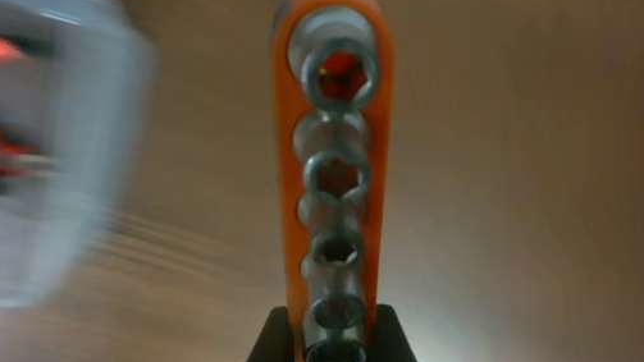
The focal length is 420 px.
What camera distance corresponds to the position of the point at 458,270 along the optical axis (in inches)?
13.70

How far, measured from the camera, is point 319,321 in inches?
2.94

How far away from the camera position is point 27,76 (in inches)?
12.23

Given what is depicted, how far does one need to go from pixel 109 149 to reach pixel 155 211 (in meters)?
0.060

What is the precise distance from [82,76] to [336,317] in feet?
1.048

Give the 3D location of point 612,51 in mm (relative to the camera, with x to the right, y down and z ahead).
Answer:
(236, -105, 333)

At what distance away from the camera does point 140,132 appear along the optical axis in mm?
320

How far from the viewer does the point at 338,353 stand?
0.071m

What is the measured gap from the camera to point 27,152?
1.041ft

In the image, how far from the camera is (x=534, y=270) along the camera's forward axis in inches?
13.85

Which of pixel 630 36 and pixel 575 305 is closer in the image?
pixel 630 36

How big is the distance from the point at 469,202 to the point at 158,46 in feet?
0.902

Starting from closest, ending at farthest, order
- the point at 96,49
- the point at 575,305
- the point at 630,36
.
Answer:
the point at 96,49 → the point at 630,36 → the point at 575,305

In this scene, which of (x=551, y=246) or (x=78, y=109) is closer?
(x=78, y=109)

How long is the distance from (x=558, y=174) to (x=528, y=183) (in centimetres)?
2.7

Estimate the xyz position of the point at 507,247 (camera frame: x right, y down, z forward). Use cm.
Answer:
(15.6, 5.6, 34.8)

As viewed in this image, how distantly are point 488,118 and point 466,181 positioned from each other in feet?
0.175

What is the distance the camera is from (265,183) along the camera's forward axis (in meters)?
0.330

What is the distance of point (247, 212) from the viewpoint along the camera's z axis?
33.2cm

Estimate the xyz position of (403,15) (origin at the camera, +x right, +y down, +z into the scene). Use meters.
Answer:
(0.064, -0.129, 0.320)

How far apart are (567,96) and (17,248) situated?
18.04 inches

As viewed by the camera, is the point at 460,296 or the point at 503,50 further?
the point at 460,296

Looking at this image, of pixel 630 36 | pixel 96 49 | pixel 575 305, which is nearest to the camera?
pixel 96 49
